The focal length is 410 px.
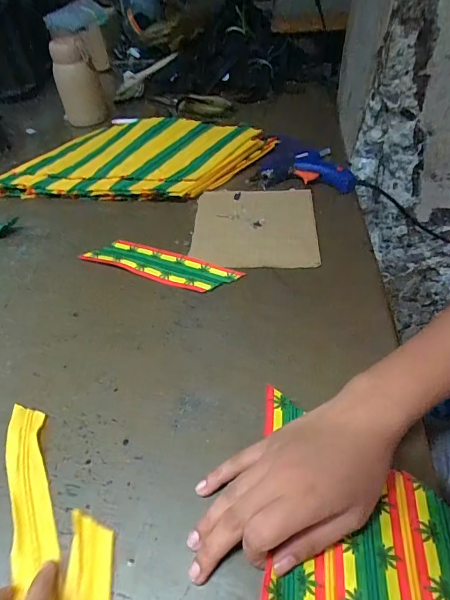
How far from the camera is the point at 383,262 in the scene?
2.139 ft

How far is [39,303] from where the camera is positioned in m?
0.454

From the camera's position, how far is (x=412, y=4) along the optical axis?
1.333 feet

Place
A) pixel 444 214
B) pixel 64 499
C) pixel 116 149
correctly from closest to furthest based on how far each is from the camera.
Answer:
pixel 64 499
pixel 444 214
pixel 116 149

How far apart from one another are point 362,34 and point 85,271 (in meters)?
0.469

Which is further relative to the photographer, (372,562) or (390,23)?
(390,23)

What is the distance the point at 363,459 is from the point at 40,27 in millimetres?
974

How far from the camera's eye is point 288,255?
0.485m

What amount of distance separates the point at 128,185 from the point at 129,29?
651 millimetres

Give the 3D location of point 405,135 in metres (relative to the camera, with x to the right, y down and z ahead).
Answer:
(0.225, -0.205, 0.506)

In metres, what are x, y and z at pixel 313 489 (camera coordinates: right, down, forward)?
(0.055, 0.117, 0.252)

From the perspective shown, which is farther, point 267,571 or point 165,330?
point 165,330

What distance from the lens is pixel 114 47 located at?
1.011m

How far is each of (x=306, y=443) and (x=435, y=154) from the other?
0.420 meters

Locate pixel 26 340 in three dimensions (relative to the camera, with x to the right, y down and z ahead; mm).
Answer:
(-204, 42, 418)

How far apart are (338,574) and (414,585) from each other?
0.154ft

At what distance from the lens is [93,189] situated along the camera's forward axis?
22.95 inches

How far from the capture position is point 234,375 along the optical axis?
0.375 metres

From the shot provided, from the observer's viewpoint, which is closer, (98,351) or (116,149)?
(98,351)

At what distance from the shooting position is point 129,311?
17.32 inches

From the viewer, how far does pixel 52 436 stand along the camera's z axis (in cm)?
34.3

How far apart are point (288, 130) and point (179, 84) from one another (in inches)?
12.67

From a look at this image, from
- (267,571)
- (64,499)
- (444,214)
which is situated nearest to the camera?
(267,571)
